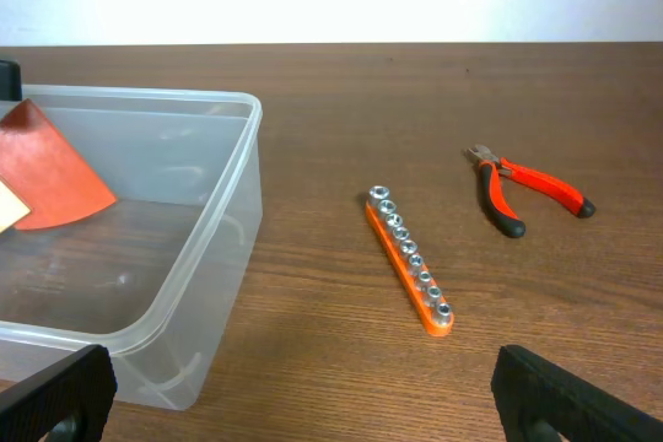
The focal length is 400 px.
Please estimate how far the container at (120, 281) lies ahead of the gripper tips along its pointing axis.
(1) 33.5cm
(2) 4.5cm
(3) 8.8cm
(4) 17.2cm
4
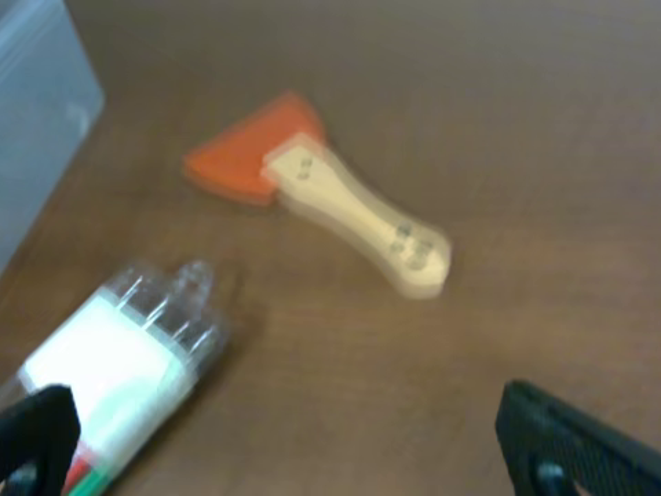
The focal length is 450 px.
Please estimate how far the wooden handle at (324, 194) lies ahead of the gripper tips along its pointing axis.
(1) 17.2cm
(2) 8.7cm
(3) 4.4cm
1
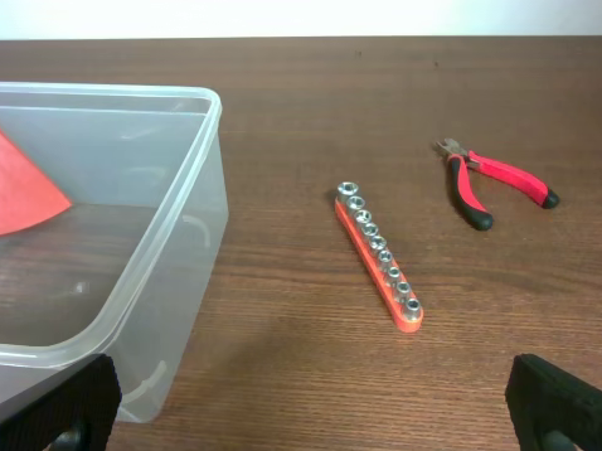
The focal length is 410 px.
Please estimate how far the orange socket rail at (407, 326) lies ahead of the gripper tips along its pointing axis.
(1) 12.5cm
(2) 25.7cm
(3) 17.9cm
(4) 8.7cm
1
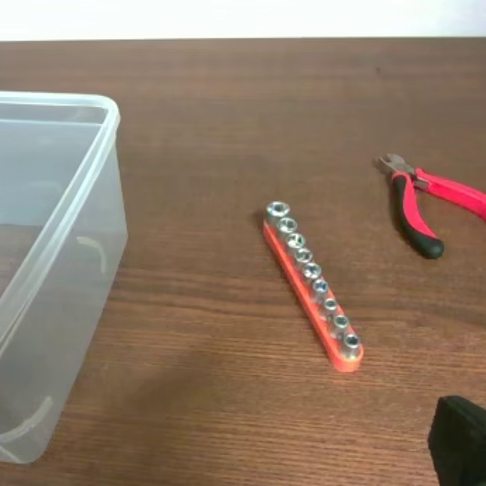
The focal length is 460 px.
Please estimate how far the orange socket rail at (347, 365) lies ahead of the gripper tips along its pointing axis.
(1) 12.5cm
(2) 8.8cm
1
